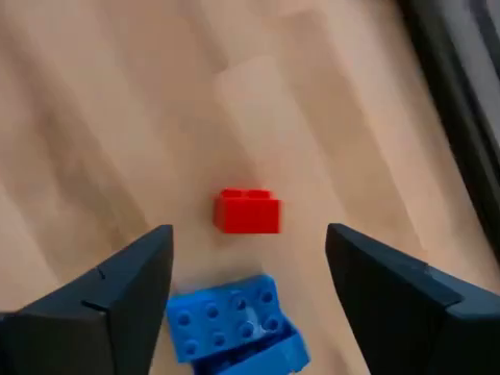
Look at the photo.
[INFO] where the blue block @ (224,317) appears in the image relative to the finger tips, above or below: Below.
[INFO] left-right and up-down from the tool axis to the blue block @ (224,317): Left 12 millimetres, down 80 millimetres.
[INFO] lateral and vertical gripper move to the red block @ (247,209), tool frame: Right 1 millimetre, down 21 millimetres.
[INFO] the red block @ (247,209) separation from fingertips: 74 millimetres.
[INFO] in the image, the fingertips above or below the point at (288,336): Above.
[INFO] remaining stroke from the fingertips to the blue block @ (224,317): 57 millimetres.
